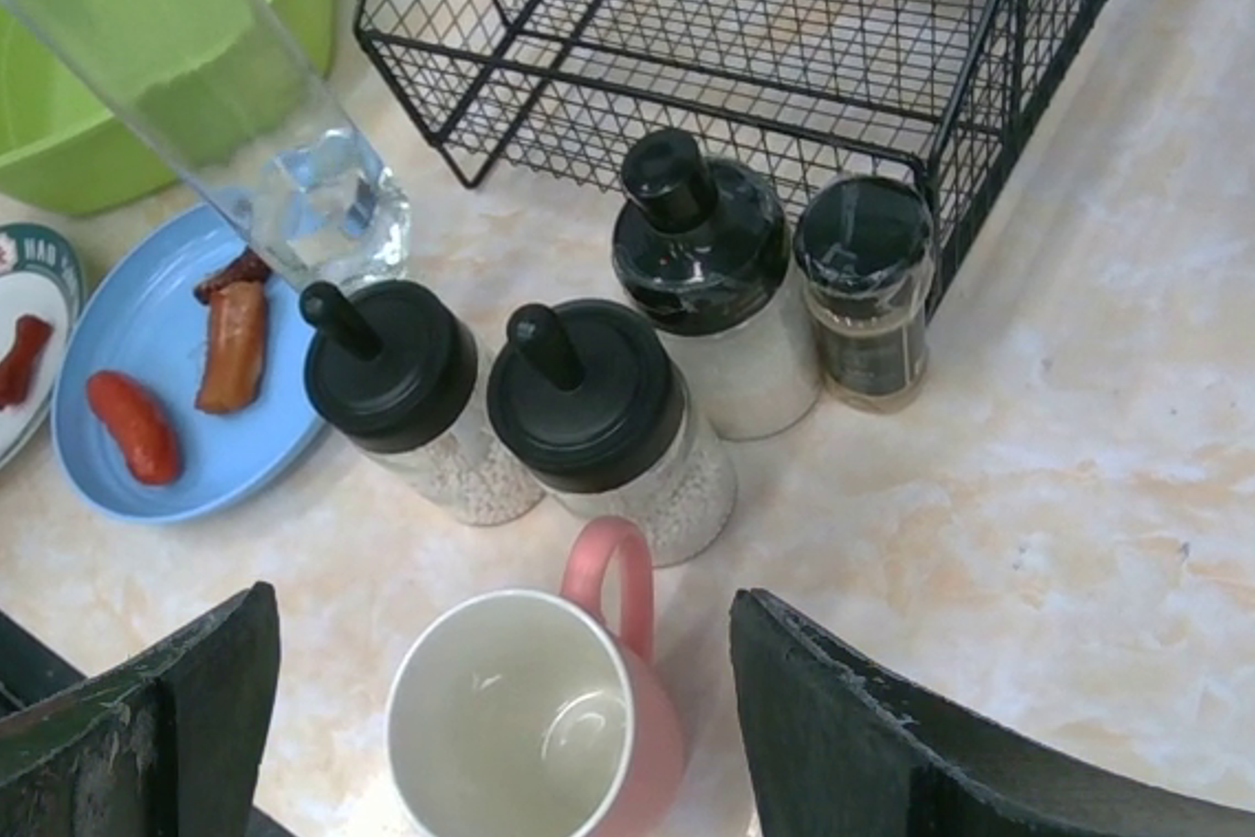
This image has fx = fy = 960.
Suppose the picture is rotated 270 degrees counterclockwise. Is the sausage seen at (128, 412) then in the top or bottom half?
Answer: Top.
If the camera swivels sideways, in which direction, left or right, is the sausage lost before it is ever centred?
Answer: Right.
Placing cropped thumbnails of the black-lidded jar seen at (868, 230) and the black cap seen at (584, 379) side by side in their original left-to-right order, which would be at the right end, the black cap seen at (584, 379) or the black-lidded jar?
Answer: The black-lidded jar.
A caption banner slides in from one edge of the photo. From which edge, bottom or top, must it come to cover the black cap seen at (584, 379) before the pink mug?
Answer: Top.
Scanning upward from the bottom edge of the image, which of the black-lidded jar or the pink mug do you hit first?
Answer: The pink mug.
If you trim the photo inward from its right edge, which gets cut off first, the black-lidded jar or the pink mug?
Answer: The black-lidded jar.
